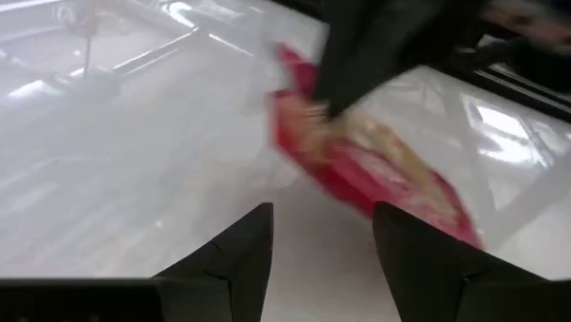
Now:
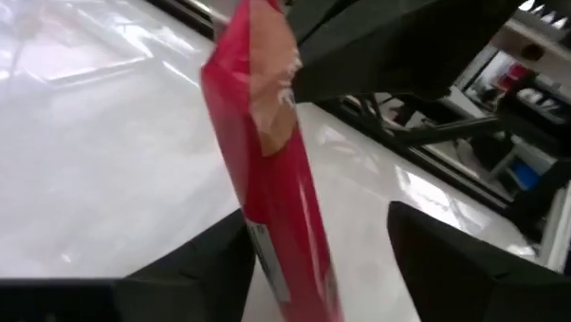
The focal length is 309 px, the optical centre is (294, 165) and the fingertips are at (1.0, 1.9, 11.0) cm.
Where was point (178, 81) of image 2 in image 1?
[226, 50]
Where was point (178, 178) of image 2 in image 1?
[242, 137]
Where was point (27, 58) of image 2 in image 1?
[94, 53]
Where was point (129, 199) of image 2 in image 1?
[202, 159]
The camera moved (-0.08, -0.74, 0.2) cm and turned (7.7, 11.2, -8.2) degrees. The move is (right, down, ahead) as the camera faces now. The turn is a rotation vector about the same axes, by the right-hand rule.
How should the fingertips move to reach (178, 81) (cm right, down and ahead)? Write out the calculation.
Match in image 1: (226, 50)
Lens distortion: small
Corrected for the turn = (226, 50) rotated by (-7.7, -11.2, 8.2) degrees = (179, 77)
Disparity in y = 77 - 81 = -4 px, too small to triangulate
Depth ≈ 31.9 cm
Right of the camera ≈ -12.1 cm
Down from the camera ≈ -8.8 cm
Offset = (right, down, depth) - fingertips = (-12.1, -8.8, 31.9) - (1.0, 1.9, 11.0) = (-13.1, -10.7, 20.9) cm
Between the fingers? no
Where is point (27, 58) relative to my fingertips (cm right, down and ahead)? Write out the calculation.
Match in image 1: (94, 53)
Lens distortion: small
Corrected for the turn = (94, 53) rotated by (-7.7, -11.2, 8.2) degrees = (27, 50)
Disparity in y = 50 - 58 = -8 px, too small to triangulate
Depth ≈ 23.3 cm
Right of the camera ≈ -20.4 cm
Down from the camera ≈ -8.2 cm
Offset = (right, down, depth) - fingertips = (-20.4, -8.2, 23.3) - (1.0, 1.9, 11.0) = (-21.4, -10.1, 12.3) cm
Between the fingers? no
